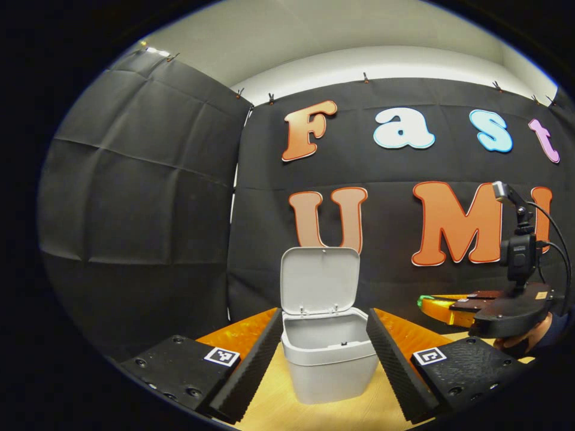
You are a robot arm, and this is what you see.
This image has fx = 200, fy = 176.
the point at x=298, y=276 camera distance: 435 millimeters.
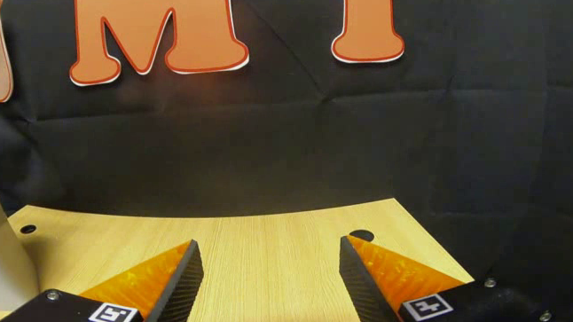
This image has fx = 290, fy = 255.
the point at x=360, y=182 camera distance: 667 millimeters.
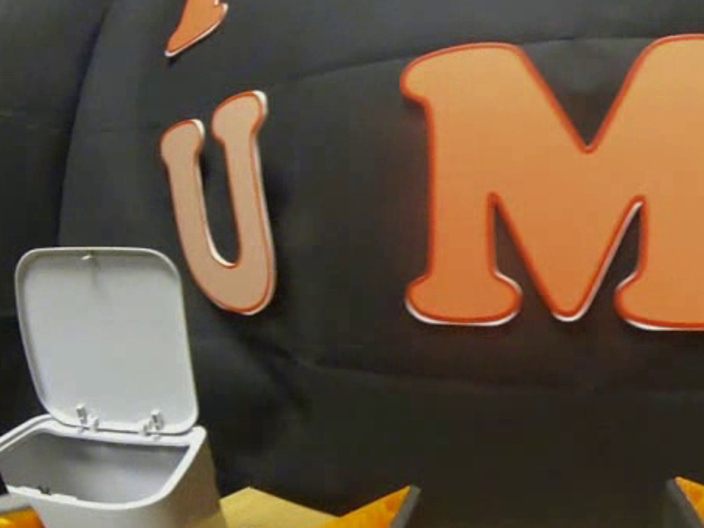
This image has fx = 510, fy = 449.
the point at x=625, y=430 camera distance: 414 millimeters.
